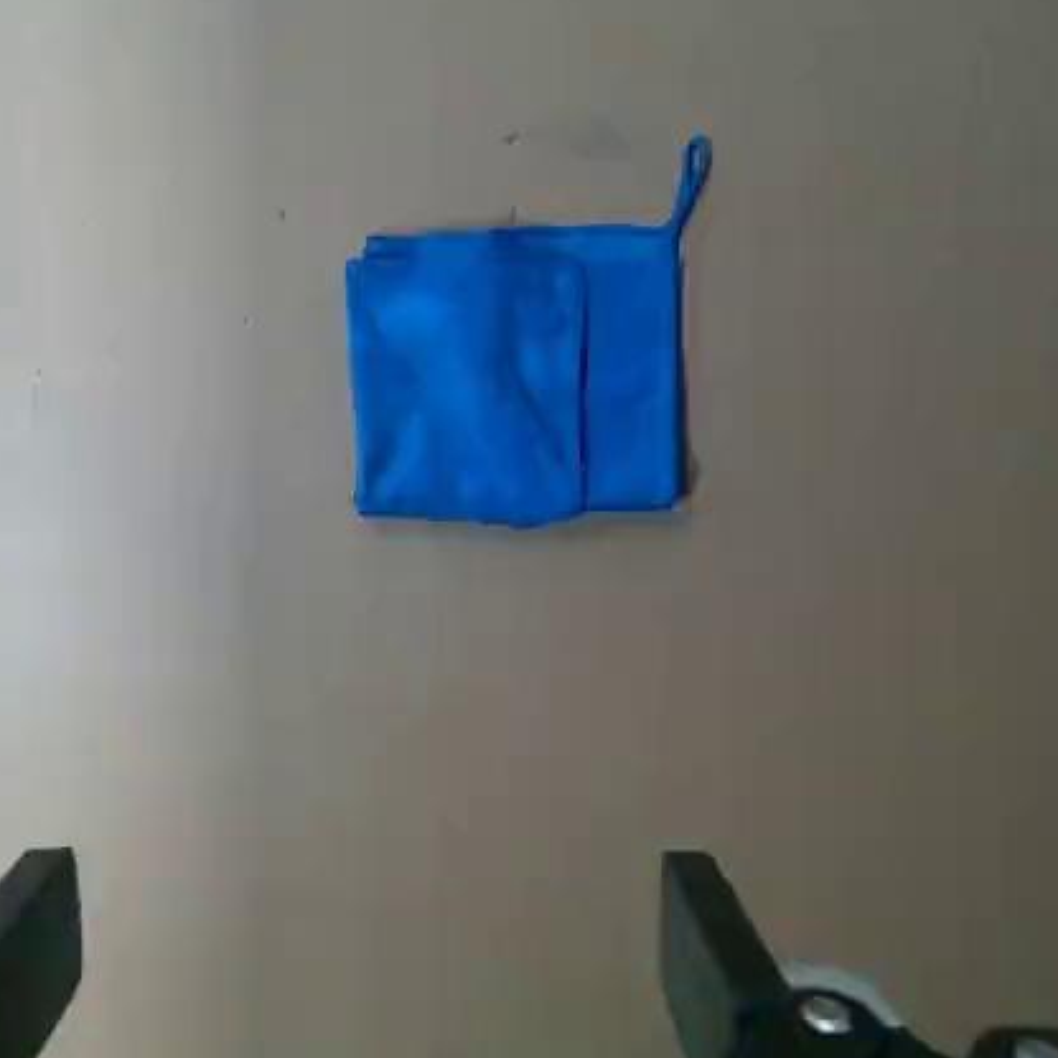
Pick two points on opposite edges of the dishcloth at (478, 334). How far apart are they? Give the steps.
Actual span ≈ 17.2 cm
Edge pixels: (346, 338), (682, 328)
Span in the image = √((682 - 346)² + (338 - 328)²) = 336 px
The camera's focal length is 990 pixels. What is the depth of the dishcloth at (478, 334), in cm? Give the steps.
Depth = focal length · actual span / span in the image = 990 · 17.2 / 336 = 50.7 cm
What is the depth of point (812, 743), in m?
0.547
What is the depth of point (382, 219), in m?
0.502
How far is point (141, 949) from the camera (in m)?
0.591
